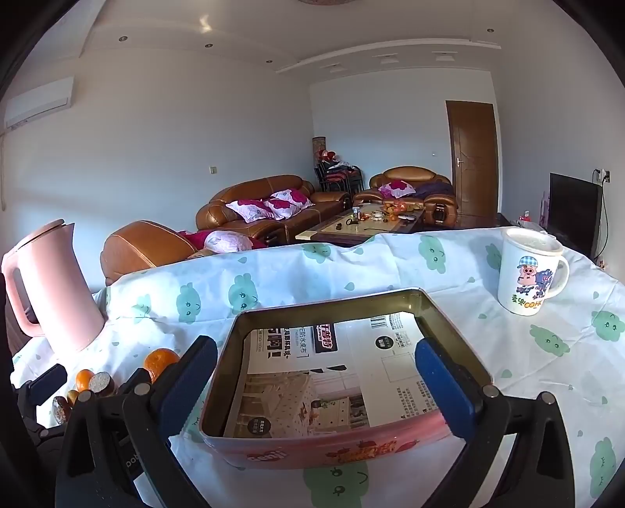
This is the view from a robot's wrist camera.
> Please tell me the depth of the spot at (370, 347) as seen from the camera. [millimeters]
235 millimeters.
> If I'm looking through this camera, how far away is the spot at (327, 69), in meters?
3.142 meters.
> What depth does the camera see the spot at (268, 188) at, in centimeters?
304.1 centimeters.
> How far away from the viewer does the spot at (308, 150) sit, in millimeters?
4145 millimeters.
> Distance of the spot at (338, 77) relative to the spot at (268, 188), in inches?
113.0 inches.
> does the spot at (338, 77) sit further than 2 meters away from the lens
Yes.
